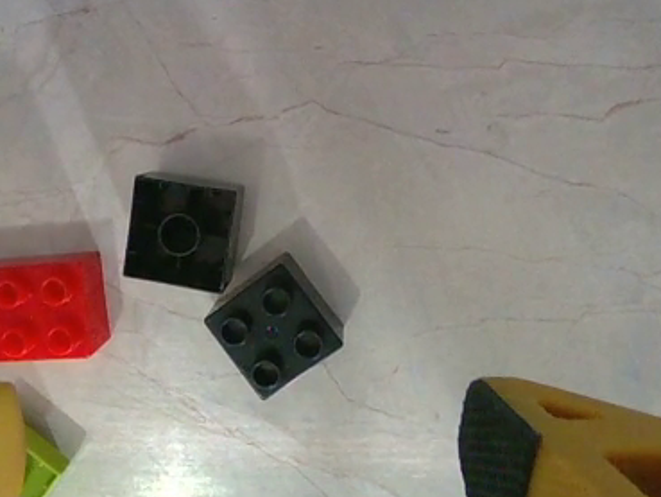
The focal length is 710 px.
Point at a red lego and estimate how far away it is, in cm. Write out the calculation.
Location: (8, 311)
Opposite edges: (3, 260), (12, 360)
Size in pixels = √((12 - 3)² + (360 - 260)²) = 100 px
Actual size ≈ 3.2 cm
Distance = focal length × actual size / size in pixels = 710 × 3.2 / 100 = 22.7 cm
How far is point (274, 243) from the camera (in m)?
0.23
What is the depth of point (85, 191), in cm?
24.4
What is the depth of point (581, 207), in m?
0.22
